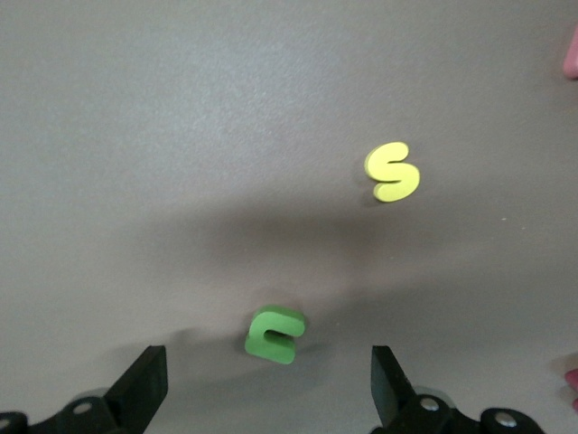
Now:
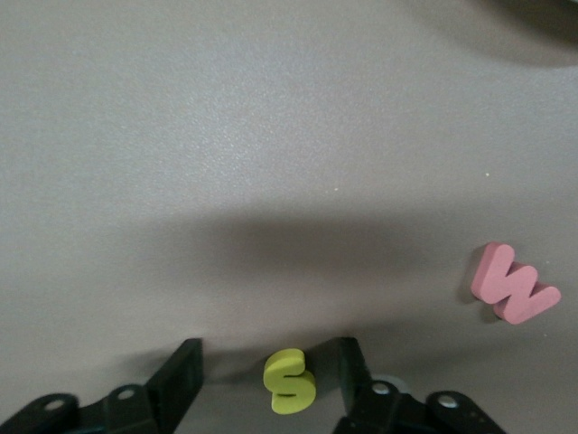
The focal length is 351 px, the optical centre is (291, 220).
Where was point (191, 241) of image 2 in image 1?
[288, 36]
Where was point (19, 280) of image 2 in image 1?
[124, 90]
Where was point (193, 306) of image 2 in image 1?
[294, 104]
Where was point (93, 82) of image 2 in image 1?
out of view
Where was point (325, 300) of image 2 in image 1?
[420, 89]
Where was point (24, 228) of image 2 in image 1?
[125, 35]
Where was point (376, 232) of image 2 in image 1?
[467, 14]
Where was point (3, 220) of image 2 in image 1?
[104, 28]
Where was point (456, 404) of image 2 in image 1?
on the gripper
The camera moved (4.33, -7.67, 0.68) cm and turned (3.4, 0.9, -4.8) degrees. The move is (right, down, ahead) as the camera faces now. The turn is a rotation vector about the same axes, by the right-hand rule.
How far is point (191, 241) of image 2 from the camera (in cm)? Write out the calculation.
Match in image 1: (288, 36)
Lens distortion: small
Corrected for the turn = (288, 36) rotated by (-3.4, -0.9, 4.8) degrees = (297, 62)
Disparity in y = 62 − 241 = -179 px
Pixels from centre = 62 − 220 = -158 px
Depth = (focal length × move down − pixels from centre × move ahead) ÷ disparity = (351 × (-7.67) − (-158) × 0.68) ÷ (-179) = (-2692.17 − (-107.44)) ÷ (-179) = -2584.73 ÷ (-179) = 14.4 cm
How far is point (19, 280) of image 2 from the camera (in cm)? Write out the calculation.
Match in image 1: (124, 90)
Lens distortion: small
Corrected for the turn = (124, 90) rotated by (-3.4, -0.9, 4.8) degrees = (131, 99)
Disparity in y = 99 − 280 = -181 px
Pixels from centre = 99 − 220 = -121 px
Depth = (focal length × move down − pixels from centre × move ahead) ÷ disparity = (351 × (-7.67) − (-121) × 0.68) ÷ (-181) = (-2692.17 − (-82.28)) ÷ (-181) = -2609.89 ÷ (-181) = 14.4 cm
